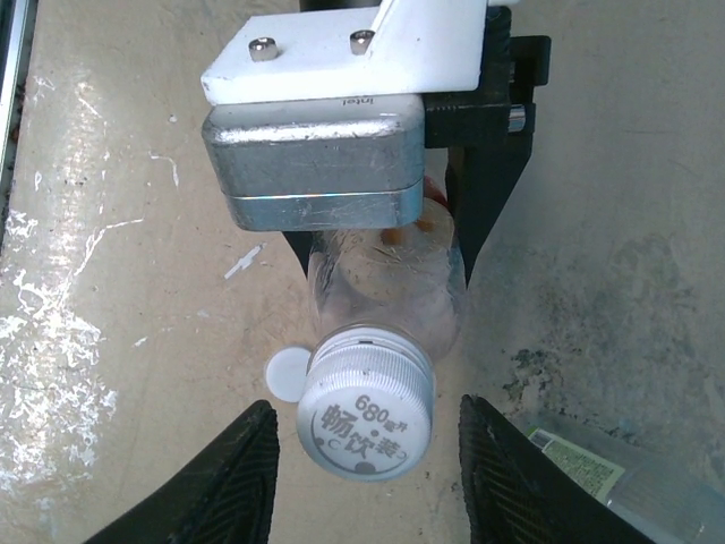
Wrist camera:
Measuring the bottle at (663, 501)'s sideways offset from the gripper along the camera's left-to-right axis, is it negative or positive? Answer in JSON.
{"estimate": "positive"}
If the white cap at (366, 405) were nudged slightly rightward in the image, would it get farther sideways from the bottle at (663, 501)? Answer in JSON.
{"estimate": "no"}
